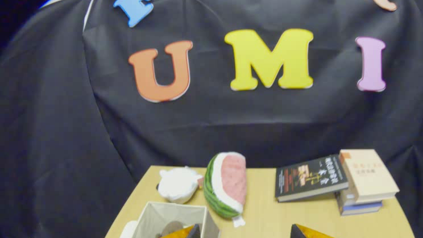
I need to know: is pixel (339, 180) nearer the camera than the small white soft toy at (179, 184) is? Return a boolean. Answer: true
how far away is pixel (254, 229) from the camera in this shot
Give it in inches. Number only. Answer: 18.8
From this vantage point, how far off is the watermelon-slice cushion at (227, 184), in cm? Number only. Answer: 56.2
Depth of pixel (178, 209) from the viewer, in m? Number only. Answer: 0.457
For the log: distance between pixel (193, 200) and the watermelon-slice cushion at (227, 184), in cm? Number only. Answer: 20.6
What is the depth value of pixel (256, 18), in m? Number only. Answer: 0.661
